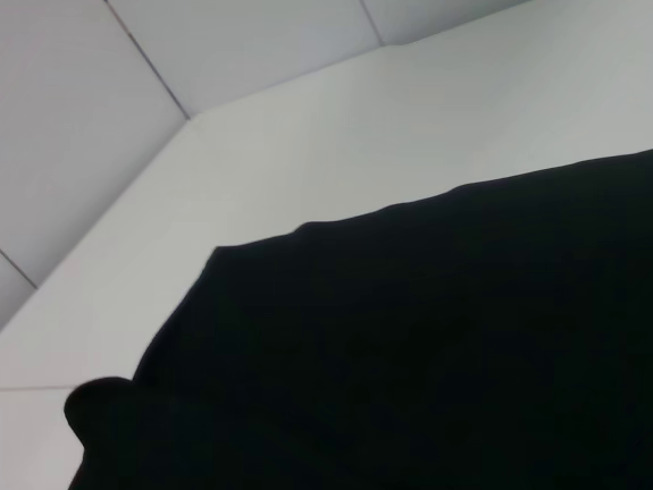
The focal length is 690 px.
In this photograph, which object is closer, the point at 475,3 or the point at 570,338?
the point at 570,338

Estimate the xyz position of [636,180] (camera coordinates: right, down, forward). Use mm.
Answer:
(217, -45, 481)

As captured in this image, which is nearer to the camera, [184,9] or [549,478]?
[549,478]

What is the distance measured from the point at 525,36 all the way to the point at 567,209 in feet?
1.144

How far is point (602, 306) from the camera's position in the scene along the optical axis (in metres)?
0.410

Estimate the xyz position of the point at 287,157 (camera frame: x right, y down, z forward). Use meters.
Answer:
(-0.048, -0.109, 0.849)

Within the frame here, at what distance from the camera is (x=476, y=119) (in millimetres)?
677

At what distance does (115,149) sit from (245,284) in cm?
53.7

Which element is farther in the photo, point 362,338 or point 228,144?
point 228,144

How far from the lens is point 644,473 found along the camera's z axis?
0.317 m

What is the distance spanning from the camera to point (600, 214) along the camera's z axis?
472mm

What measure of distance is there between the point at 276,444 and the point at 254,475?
0.079ft

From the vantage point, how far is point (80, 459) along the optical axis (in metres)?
0.570

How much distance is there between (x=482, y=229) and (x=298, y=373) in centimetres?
17.8

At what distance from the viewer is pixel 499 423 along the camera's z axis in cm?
38.2

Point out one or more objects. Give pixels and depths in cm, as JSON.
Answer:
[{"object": "pale wall", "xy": [279, 161], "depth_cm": 84.8}, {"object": "shirt", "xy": [450, 355], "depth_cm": 44.1}]

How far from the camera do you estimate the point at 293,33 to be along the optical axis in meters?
1.006

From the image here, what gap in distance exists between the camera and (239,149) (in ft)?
3.161
